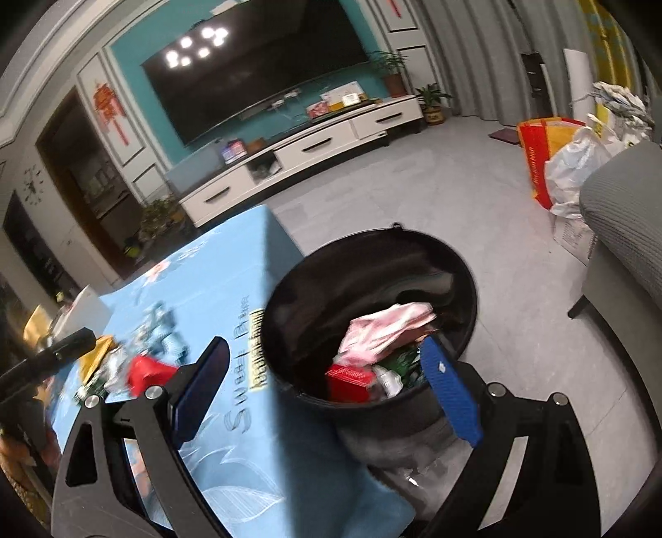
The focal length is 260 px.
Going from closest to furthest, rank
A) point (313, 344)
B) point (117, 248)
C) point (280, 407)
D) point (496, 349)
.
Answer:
point (280, 407) → point (313, 344) → point (496, 349) → point (117, 248)

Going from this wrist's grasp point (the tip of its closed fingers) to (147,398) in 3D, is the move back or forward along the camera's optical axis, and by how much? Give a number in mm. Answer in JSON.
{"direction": "back", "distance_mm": 69}

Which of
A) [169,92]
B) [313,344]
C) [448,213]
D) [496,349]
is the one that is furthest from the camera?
[169,92]

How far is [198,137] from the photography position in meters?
1.653

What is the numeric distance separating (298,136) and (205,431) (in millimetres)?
1821

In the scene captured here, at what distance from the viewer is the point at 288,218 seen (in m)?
1.488

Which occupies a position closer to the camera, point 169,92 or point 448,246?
point 448,246

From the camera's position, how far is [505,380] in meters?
0.437

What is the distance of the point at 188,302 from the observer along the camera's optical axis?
1.255 ft

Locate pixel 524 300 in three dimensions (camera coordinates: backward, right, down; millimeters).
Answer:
(-548, 541, 87)

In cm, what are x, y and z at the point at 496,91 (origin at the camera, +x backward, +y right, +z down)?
(-129.0, 131.6, -138.7)

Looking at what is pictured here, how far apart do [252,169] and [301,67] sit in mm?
918

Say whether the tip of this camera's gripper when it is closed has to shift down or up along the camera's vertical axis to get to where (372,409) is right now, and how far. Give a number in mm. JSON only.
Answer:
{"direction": "down", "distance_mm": 63}

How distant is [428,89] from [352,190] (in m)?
1.392

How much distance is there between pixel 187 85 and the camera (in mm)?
1365

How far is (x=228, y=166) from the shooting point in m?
1.666

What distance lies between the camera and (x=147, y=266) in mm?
2248

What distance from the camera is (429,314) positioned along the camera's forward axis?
28.4cm

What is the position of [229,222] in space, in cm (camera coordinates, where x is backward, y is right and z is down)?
(-56.5, -23.5, -11.1)

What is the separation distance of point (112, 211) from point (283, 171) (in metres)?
2.635

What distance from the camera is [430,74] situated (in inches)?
66.63

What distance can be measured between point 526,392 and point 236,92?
7.518ft

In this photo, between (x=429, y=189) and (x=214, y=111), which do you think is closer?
(x=429, y=189)

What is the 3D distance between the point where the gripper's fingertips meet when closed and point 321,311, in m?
0.205

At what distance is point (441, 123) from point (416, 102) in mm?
382

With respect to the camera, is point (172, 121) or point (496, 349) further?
point (172, 121)

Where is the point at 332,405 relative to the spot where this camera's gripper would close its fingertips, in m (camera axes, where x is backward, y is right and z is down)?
(-0.036, 0.002, 0.062)
